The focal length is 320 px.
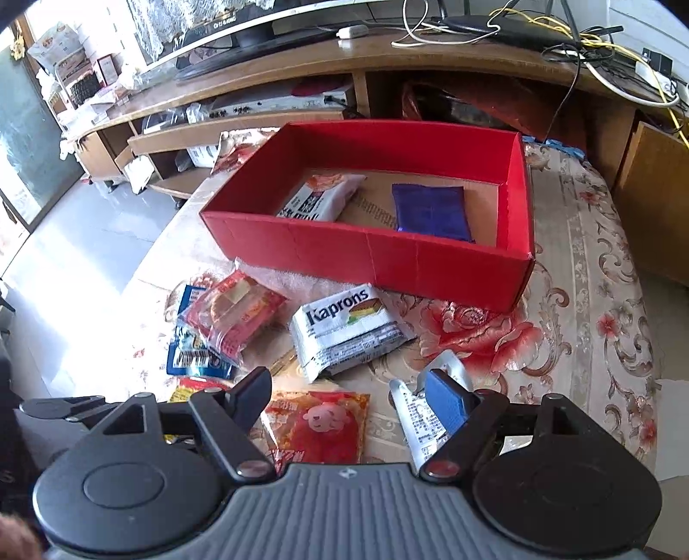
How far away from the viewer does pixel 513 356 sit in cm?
21.6

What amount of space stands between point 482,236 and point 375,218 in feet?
0.356

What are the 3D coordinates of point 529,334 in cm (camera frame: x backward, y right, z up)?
(-22.1, 14.2, -2.7)

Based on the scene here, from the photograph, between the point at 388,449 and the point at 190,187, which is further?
the point at 190,187

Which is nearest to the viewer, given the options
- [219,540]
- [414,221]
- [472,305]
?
[219,540]

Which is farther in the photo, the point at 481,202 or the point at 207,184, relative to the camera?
the point at 207,184

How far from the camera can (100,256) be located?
1.060m

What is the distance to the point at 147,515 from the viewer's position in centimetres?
3.6

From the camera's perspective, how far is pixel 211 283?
1.018 ft

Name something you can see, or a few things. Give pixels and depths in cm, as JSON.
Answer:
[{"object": "white sachet", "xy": [420, 418], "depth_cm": 19.7}, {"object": "white snack pack", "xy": [321, 196], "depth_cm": 32.0}, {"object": "red box", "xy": [370, 254], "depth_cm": 23.4}, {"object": "purple packet", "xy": [431, 211], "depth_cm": 29.3}]

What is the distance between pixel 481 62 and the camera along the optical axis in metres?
0.290

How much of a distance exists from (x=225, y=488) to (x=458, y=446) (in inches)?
1.97

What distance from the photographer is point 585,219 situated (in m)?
0.269

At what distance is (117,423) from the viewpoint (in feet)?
0.208

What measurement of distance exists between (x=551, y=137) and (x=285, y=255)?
0.468 metres

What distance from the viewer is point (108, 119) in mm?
678

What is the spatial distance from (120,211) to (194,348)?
1368mm

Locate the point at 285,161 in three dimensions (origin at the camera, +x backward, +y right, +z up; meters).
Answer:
(-0.365, -0.077, 0.171)
